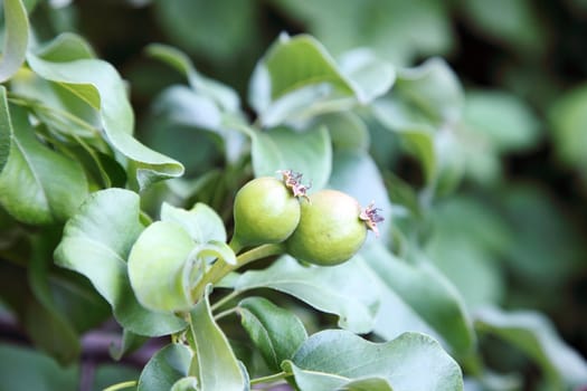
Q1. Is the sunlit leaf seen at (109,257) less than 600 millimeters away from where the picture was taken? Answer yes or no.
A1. Yes

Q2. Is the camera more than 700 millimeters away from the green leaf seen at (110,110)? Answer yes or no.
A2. No

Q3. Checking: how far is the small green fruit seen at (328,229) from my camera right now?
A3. About 337 millimeters from the camera.

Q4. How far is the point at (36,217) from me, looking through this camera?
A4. It's 369 millimeters away.

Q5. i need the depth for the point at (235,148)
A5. It's 479 millimeters away.

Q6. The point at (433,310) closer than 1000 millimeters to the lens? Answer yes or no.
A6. Yes

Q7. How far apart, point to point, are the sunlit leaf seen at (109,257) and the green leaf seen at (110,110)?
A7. I get 53 millimeters.

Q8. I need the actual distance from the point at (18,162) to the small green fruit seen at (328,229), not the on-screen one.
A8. That's roughly 101 millimeters.

